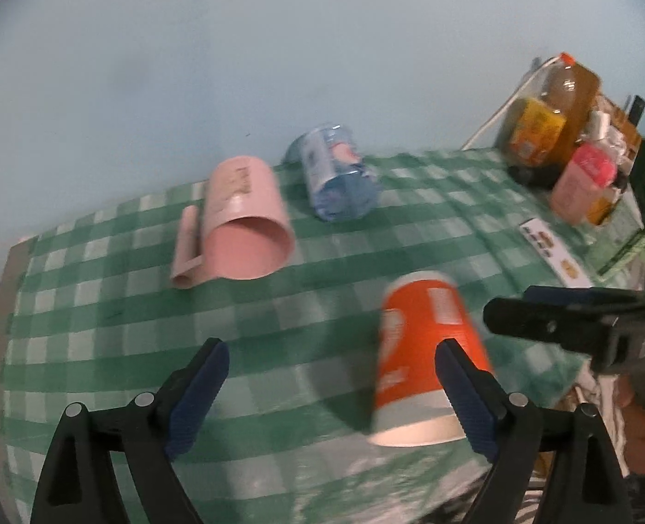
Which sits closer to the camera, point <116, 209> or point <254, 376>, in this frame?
point <254, 376>

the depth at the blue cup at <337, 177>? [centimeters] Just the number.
24.7

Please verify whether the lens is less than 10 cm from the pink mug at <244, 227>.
no

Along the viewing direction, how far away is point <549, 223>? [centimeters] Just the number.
34.6

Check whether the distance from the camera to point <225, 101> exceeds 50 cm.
no

